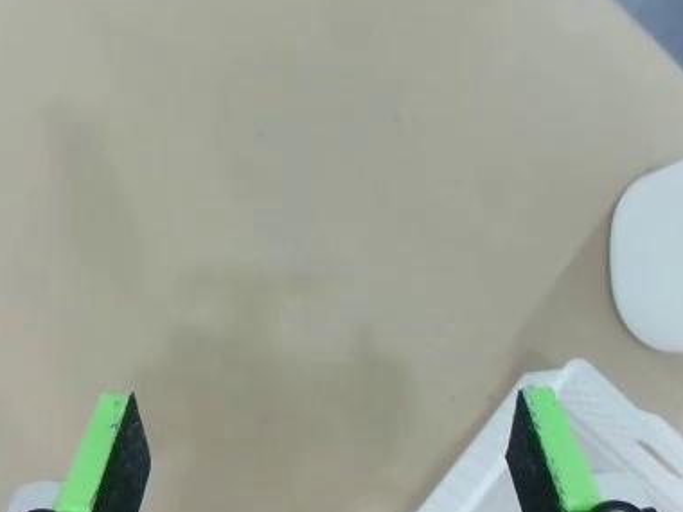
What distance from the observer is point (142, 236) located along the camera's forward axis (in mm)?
391

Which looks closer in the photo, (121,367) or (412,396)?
(121,367)

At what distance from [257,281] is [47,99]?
0.18 meters

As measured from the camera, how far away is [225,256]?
1.306ft

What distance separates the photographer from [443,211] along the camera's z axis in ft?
1.39

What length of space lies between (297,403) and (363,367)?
47 millimetres

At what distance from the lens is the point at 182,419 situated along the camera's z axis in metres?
0.38

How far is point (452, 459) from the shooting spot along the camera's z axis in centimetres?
40.8

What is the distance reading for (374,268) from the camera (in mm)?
412

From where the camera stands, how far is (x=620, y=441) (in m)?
0.39

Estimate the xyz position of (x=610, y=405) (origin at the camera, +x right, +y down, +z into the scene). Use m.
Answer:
(0.159, 0.090, 0.358)

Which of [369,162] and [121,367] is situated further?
[369,162]

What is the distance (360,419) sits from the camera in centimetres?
40.1

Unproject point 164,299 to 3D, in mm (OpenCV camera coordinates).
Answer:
(-108, 27, 390)

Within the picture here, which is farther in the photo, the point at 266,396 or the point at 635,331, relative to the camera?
the point at 635,331

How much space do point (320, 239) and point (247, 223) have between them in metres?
0.05

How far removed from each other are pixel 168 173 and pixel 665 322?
334 mm

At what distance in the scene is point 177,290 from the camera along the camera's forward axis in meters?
0.39

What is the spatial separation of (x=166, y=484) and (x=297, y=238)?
0.17m

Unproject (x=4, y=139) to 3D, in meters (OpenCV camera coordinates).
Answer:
(-0.220, -0.074, 0.382)

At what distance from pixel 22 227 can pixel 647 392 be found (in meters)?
0.45
